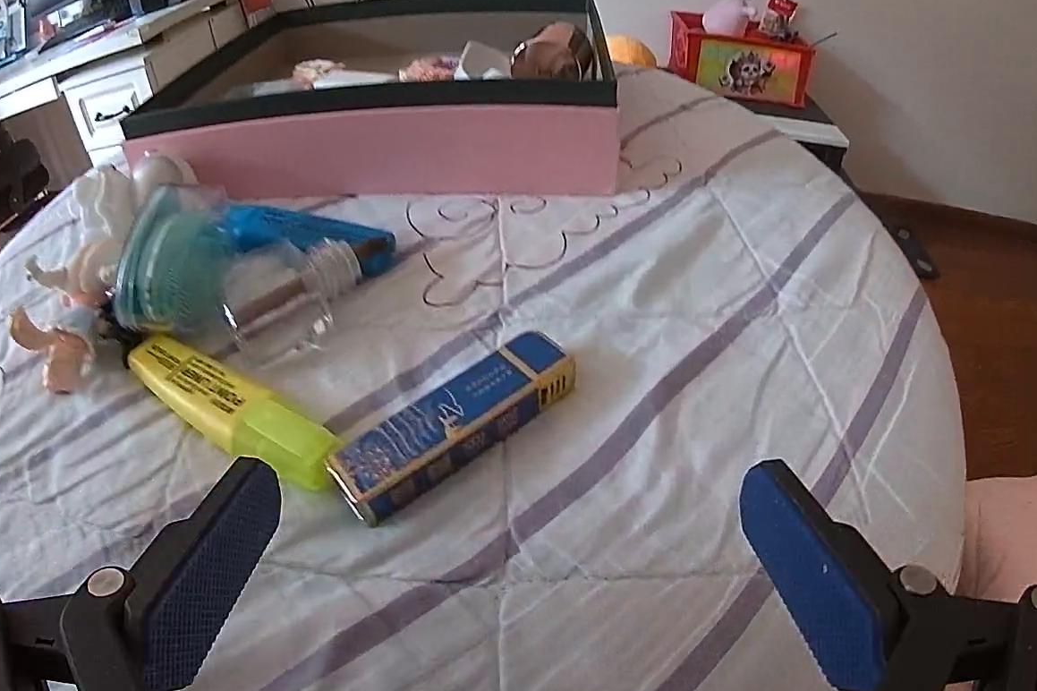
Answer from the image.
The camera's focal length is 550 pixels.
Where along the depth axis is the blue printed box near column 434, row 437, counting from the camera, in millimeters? 150
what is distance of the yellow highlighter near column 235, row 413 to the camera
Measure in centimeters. 15.6
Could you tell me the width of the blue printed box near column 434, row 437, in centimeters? 2.3
